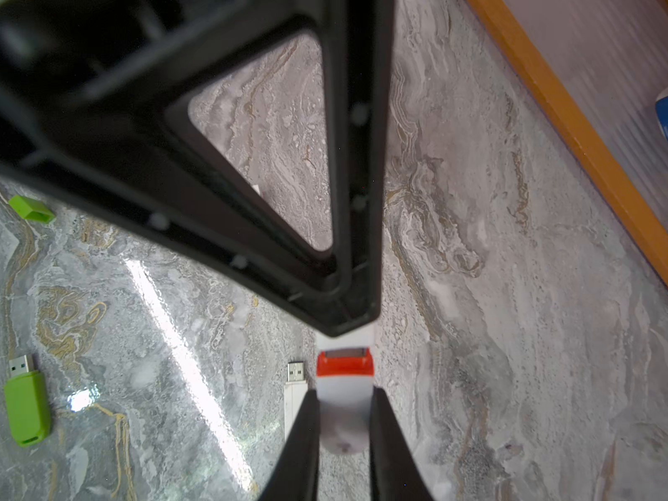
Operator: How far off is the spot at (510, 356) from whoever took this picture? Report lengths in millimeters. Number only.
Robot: 230
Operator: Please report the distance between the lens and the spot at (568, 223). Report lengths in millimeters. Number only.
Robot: 245
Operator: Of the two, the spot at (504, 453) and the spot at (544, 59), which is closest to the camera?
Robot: spot at (504, 453)
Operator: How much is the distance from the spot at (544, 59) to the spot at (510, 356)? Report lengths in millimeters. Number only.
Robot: 258
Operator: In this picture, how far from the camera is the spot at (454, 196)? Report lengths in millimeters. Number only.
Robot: 241
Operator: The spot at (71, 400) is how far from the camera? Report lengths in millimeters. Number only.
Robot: 208
